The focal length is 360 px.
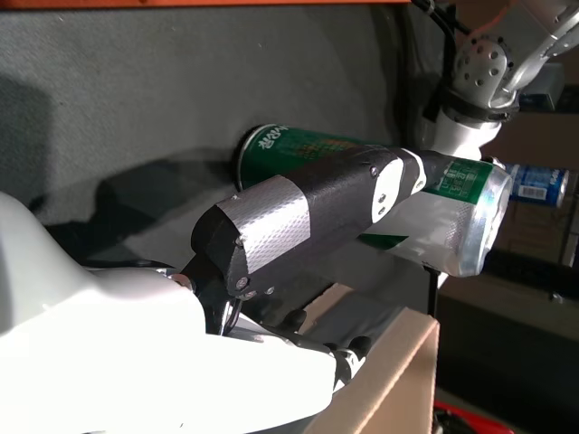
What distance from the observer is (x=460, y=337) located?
2.69 meters

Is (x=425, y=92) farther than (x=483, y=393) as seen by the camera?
No

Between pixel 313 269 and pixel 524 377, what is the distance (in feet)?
9.59

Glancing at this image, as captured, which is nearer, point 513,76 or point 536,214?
point 513,76

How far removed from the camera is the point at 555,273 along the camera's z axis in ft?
1.80

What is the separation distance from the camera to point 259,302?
252 mm

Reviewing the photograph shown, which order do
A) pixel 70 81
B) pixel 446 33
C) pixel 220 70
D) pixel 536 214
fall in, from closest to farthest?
pixel 70 81, pixel 220 70, pixel 446 33, pixel 536 214

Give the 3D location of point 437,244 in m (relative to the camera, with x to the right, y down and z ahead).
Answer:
(0.063, 0.011, 0.153)

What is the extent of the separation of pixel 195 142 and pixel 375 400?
17.7cm

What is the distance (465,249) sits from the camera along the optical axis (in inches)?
5.82

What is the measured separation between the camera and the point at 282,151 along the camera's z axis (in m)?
0.19

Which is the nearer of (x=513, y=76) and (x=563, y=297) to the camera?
(x=513, y=76)

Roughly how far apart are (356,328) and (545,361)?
2.77 metres

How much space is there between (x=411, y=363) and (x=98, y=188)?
272 millimetres

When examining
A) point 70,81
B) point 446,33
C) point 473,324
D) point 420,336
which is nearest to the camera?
point 70,81

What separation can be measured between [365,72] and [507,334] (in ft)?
8.97

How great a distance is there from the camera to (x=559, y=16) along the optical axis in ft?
0.73

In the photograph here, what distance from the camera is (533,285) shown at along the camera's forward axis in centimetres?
56.8

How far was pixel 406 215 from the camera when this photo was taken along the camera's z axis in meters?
0.16

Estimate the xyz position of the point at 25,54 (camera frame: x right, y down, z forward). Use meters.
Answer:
(-0.094, -0.058, 0.124)

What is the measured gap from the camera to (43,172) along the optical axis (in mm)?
136

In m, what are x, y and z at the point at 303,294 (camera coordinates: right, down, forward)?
(0.009, 0.061, 0.291)
